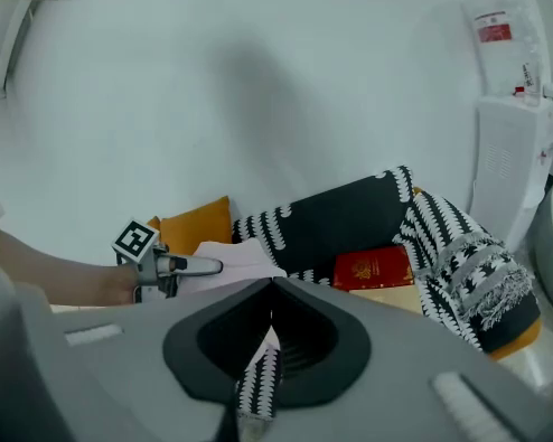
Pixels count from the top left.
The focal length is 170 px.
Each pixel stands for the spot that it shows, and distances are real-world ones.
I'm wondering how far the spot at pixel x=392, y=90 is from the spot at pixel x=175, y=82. 76.9 cm
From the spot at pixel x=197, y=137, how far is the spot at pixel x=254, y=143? 22.3 cm
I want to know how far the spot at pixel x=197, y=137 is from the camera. 55.0 cm
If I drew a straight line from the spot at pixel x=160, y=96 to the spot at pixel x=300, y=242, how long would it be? 80.1 cm
